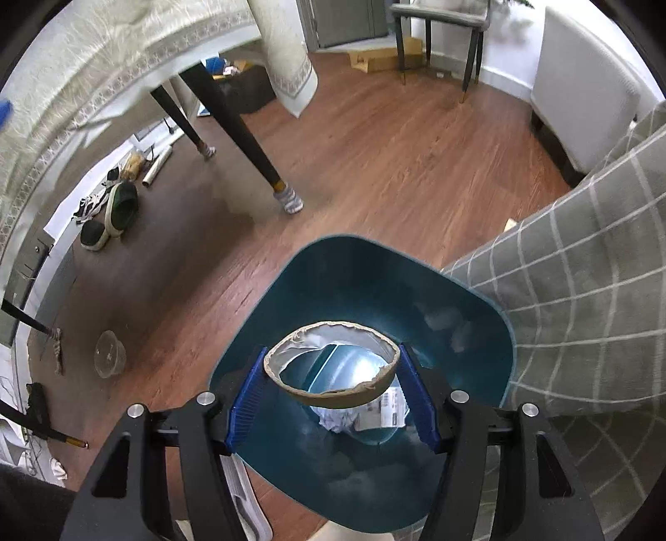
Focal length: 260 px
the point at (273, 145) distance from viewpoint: 793 millimetres
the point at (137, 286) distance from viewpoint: 622 millimetres
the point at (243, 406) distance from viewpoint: 77 millimetres
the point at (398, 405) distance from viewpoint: 397 millimetres
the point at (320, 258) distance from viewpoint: 256 millimetres
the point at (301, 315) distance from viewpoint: 297 millimetres
